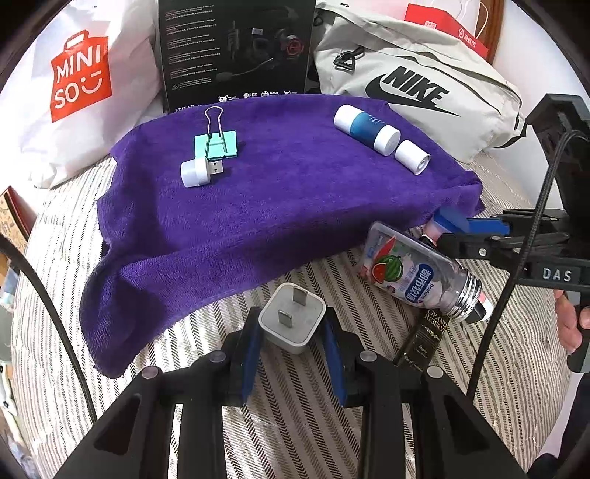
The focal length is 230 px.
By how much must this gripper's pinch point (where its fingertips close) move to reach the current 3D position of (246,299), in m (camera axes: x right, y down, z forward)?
(-0.027, -0.008, 0.002)

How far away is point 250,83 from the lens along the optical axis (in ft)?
0.829

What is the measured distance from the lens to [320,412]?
0.327ft

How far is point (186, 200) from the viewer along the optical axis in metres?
0.166

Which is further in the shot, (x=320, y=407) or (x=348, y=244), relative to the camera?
(x=348, y=244)

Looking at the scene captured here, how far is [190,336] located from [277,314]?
5.8 centimetres

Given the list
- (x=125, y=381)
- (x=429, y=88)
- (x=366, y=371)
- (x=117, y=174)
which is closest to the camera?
(x=366, y=371)

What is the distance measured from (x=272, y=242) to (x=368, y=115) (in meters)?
0.207

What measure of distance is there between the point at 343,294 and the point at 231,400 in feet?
0.315

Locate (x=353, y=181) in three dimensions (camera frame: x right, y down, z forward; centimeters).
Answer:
(5.6, -6.7, 19.2)

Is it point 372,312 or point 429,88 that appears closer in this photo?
point 372,312

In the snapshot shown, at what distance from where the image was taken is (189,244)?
0.144m

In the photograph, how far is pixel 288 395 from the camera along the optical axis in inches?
4.11

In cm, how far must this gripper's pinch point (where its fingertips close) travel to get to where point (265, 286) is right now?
2.3

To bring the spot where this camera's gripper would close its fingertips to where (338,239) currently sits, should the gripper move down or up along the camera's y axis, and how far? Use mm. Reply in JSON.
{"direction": "up", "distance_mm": 45}

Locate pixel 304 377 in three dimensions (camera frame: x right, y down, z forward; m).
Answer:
(0.007, 0.066, 0.111)

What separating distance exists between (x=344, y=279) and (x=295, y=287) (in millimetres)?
51

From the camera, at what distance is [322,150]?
0.216m

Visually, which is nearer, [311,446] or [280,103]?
[311,446]

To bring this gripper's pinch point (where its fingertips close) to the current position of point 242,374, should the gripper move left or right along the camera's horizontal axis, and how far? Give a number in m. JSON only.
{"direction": "left", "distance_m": 0.017}

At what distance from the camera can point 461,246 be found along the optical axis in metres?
0.127

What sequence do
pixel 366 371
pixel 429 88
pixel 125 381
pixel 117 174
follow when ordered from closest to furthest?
pixel 366 371 < pixel 125 381 < pixel 117 174 < pixel 429 88

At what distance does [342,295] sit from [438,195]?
0.366ft

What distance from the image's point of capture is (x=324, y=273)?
0.479 feet

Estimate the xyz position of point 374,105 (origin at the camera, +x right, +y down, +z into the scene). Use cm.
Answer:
(11.9, -21.6, 25.7)

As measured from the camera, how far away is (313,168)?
197 millimetres

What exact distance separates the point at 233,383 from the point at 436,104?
1.248 ft
